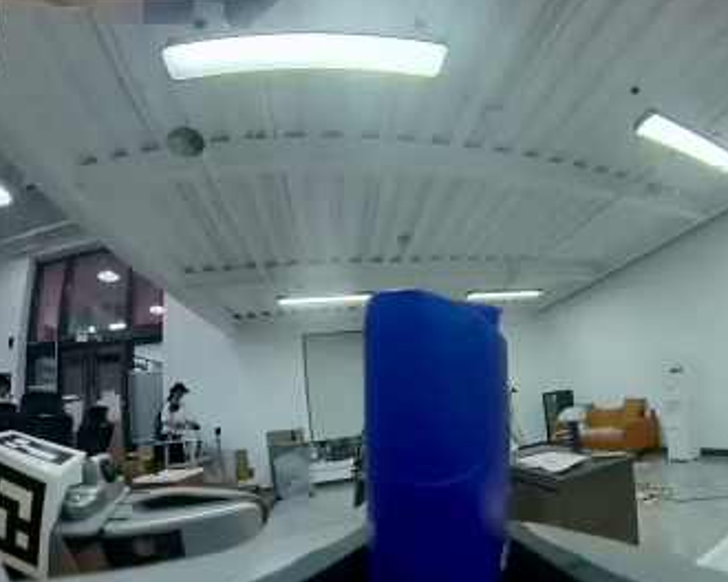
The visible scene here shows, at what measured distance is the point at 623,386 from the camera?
3.540 m

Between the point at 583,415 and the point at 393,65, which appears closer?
the point at 393,65

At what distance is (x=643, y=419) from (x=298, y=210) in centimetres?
448.4

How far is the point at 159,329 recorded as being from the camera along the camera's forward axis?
5.886 metres

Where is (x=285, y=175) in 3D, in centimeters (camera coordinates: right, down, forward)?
(-58.4, -85.1, 253.0)

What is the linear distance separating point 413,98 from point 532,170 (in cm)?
103.9

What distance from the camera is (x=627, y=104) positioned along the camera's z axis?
65.75 inches

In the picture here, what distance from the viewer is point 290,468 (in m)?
4.473

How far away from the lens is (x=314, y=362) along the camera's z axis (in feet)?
18.124

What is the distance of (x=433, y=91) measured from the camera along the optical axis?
6.040 feet

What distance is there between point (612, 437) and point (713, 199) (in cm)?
303.4

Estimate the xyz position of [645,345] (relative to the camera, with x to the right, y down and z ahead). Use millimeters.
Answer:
(3542, 542, 3238)

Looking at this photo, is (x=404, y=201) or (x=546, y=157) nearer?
(x=546, y=157)

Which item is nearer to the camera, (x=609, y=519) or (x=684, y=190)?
(x=609, y=519)

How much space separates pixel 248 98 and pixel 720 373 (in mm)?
4702

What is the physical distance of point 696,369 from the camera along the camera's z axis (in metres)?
2.460

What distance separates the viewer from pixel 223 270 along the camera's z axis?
3.907 metres

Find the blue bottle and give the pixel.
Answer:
(435, 543)
